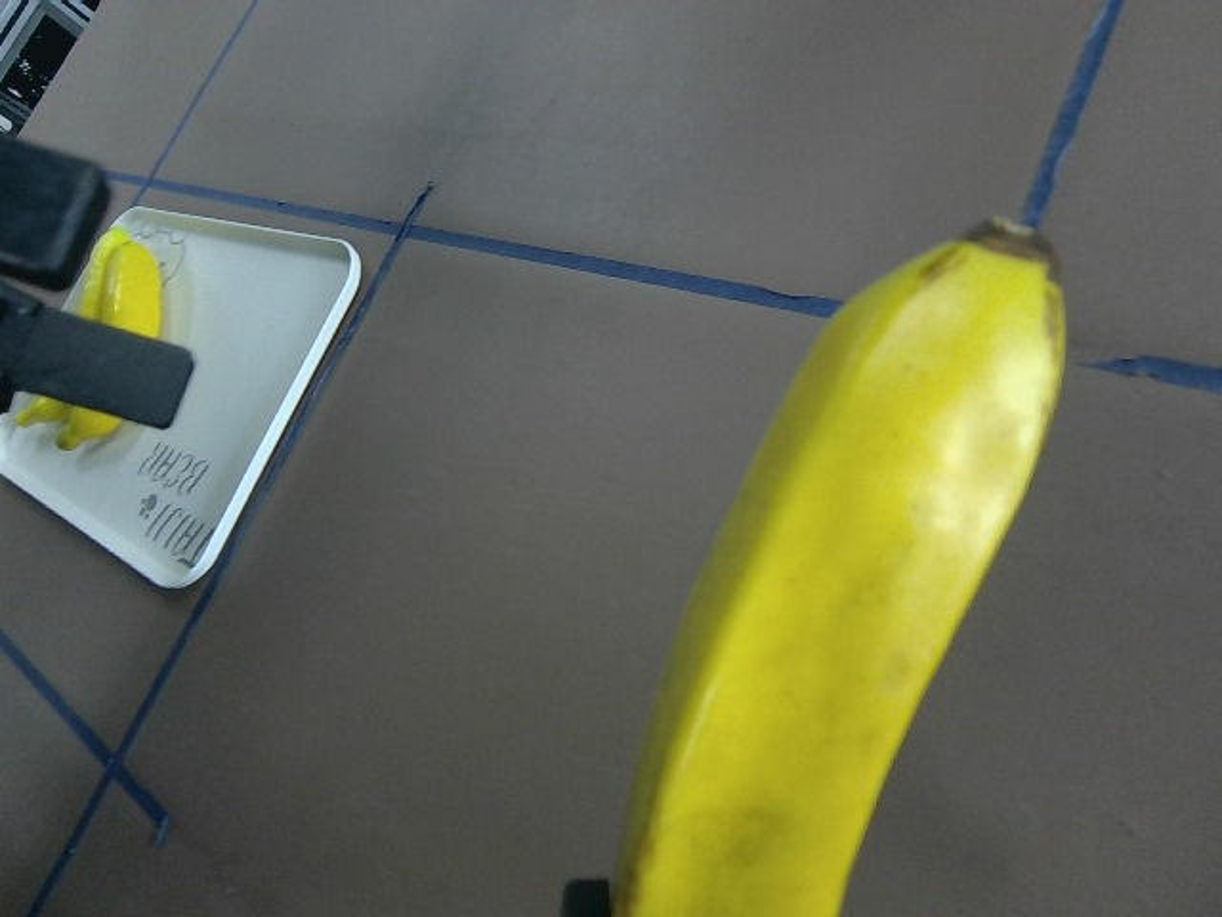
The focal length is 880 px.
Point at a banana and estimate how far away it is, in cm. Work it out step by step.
Location: (863, 530)
Endpoints: (723, 528), (953, 630)
Size in pixels = √((953 − 723)² + (630 − 528)²) = 252 px
Actual size ≈ 3.8 cm
Depth = focal length × actual size / size in pixels = 880 × 3.8 / 252 = 13.3 cm
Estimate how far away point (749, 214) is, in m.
0.467
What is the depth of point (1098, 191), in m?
0.377
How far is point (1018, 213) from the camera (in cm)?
39.1
